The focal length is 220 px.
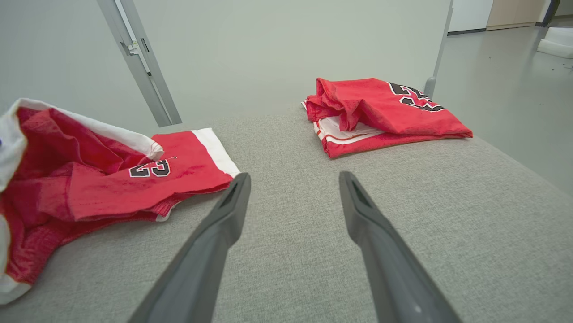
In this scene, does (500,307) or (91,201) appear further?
(91,201)

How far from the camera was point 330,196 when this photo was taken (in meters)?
0.23

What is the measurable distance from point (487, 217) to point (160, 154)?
0.34 m

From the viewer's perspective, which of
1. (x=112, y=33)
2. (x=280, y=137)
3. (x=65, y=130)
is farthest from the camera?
(x=112, y=33)

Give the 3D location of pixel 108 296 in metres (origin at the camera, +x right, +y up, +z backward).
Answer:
(-0.142, -0.108, -0.170)

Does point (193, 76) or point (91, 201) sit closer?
point (91, 201)

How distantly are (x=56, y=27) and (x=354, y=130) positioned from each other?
78.8 cm

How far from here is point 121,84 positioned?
0.64 meters

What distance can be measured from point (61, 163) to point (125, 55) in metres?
0.55

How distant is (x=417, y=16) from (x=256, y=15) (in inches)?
20.98

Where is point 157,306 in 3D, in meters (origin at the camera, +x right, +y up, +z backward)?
(-0.031, -0.035, -0.051)

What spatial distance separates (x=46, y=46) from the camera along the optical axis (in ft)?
1.80

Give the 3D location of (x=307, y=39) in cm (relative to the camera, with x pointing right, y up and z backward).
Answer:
(6.9, 37.8, -68.4)

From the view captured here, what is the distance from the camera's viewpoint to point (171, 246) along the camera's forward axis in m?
0.20

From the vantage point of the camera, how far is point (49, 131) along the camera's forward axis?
7.28 inches

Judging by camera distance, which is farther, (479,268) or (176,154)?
(176,154)

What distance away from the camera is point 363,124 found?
1.039ft

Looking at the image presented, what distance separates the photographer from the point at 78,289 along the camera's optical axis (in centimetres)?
17.5

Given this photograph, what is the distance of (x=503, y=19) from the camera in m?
2.62

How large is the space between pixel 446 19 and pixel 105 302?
107.4 cm

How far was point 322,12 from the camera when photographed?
0.65 meters

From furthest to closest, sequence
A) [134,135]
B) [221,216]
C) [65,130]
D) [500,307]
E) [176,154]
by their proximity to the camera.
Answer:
[176,154] → [134,135] → [65,130] → [500,307] → [221,216]

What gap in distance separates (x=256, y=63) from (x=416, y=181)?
607mm
